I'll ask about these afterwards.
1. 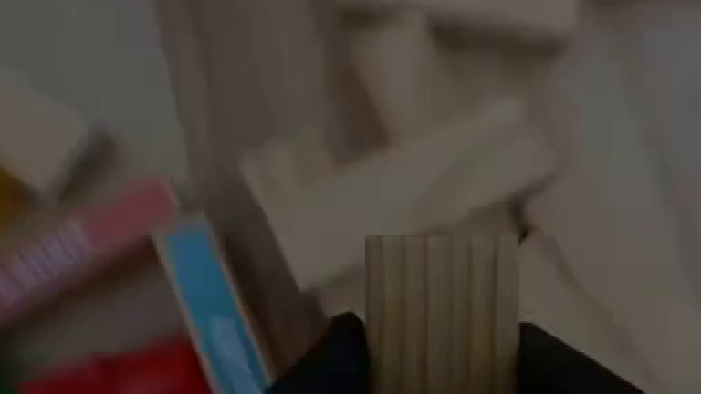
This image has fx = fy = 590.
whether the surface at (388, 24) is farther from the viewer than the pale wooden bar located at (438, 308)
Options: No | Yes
Yes
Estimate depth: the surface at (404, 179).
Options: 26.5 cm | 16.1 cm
16.1 cm
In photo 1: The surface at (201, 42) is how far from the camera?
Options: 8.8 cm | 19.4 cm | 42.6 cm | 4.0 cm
19.4 cm
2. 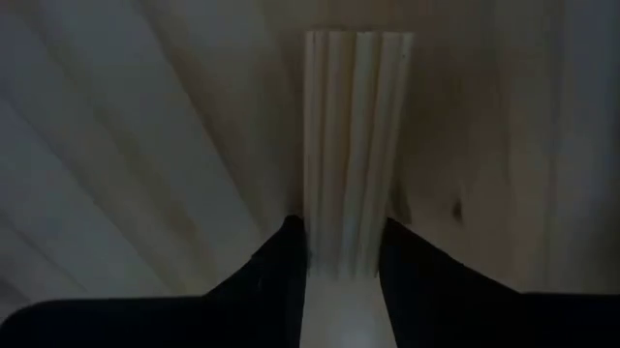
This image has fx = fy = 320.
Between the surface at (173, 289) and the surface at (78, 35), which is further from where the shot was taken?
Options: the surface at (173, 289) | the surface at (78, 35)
the surface at (173, 289)
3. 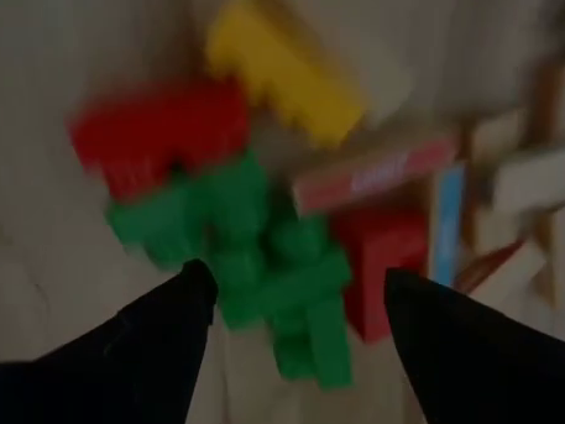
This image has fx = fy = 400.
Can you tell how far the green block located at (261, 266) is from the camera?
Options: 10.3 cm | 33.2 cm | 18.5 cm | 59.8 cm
18.5 cm
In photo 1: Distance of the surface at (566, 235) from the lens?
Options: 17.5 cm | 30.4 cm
17.5 cm
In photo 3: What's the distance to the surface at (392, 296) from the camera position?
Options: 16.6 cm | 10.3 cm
10.3 cm
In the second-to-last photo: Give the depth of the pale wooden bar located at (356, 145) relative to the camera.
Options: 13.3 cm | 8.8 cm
8.8 cm
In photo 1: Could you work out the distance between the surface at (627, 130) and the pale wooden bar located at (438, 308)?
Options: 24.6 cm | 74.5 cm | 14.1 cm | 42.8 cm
14.1 cm
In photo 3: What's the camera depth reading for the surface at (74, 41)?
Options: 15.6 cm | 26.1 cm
15.6 cm
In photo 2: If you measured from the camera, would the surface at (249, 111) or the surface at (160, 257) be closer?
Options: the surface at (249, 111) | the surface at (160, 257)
the surface at (249, 111)
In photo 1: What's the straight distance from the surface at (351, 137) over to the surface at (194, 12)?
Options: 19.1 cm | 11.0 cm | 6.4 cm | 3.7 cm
6.4 cm
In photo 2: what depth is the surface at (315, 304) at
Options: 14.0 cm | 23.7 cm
14.0 cm
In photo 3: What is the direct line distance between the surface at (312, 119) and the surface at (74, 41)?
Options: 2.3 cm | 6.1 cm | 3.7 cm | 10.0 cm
10.0 cm
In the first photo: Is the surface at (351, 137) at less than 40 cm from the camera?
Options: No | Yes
Yes
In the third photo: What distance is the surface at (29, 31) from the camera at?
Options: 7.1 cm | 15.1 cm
15.1 cm
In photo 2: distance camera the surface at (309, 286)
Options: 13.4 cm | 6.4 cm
13.4 cm
